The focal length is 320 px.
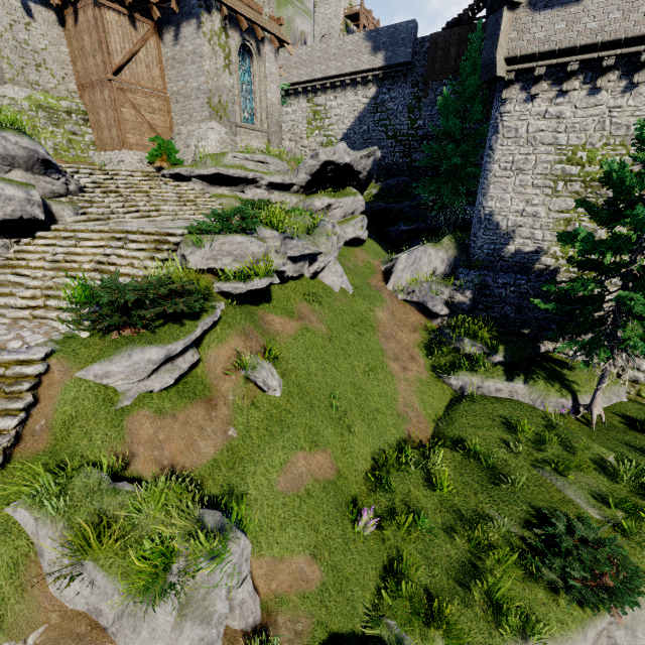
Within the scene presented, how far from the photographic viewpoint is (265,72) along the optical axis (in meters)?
19.0

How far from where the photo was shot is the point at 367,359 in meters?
12.1

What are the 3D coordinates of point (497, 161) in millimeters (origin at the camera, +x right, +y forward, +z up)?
(7468, 13773, 6865)

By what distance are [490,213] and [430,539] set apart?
13138mm

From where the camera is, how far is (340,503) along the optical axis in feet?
26.3

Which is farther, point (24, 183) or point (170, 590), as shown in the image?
point (24, 183)

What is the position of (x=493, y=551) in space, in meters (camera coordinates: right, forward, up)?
(3.97, 7.50, -5.33)

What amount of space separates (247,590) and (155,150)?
700 inches

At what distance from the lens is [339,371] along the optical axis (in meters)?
11.0

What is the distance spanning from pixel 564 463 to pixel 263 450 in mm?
8652

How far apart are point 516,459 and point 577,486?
1.54 metres

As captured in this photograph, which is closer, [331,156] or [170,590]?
[170,590]

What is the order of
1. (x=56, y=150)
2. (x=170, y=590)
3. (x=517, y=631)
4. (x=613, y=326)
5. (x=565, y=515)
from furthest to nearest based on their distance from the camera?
(x=56, y=150)
(x=613, y=326)
(x=565, y=515)
(x=517, y=631)
(x=170, y=590)

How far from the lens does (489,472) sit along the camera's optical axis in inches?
384

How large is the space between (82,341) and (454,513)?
10024 mm

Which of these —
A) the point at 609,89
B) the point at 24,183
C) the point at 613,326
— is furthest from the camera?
the point at 609,89

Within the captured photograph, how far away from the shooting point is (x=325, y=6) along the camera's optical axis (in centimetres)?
4756

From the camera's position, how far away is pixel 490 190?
46.8ft

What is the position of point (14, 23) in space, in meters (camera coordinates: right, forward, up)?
(-13.48, 14.12, 13.08)

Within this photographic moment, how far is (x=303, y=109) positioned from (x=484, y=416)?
31504mm

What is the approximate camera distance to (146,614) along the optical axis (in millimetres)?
4254

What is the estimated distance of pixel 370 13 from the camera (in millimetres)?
47656

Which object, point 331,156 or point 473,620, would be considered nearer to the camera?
point 473,620
